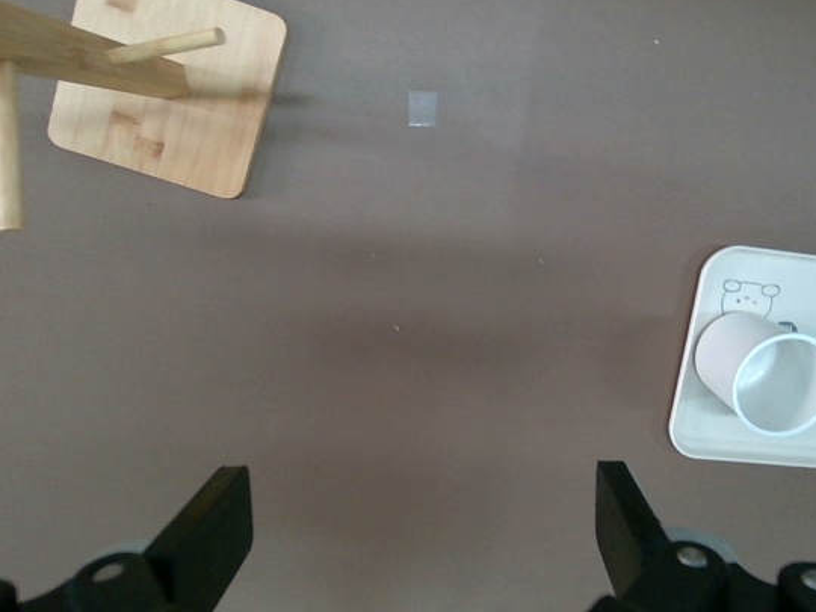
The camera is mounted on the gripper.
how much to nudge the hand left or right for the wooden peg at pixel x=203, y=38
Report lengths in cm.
It comes to 13.0 centimeters left.

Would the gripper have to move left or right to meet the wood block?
left

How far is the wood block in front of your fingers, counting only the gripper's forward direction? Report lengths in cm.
33.8 centimeters along the approach axis.

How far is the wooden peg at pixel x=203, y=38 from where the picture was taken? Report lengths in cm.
It's 31.3 centimeters away.

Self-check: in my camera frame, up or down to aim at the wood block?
Up, in the image.

